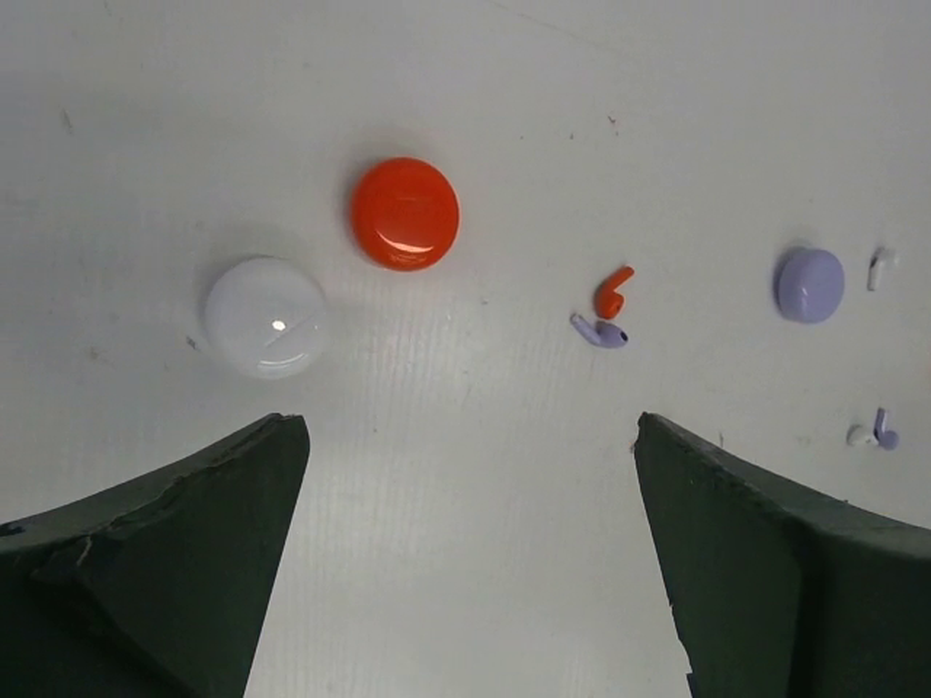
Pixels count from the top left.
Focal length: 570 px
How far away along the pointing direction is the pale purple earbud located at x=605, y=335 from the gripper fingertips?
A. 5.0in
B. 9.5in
A
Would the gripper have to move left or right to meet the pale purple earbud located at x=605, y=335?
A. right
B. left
A
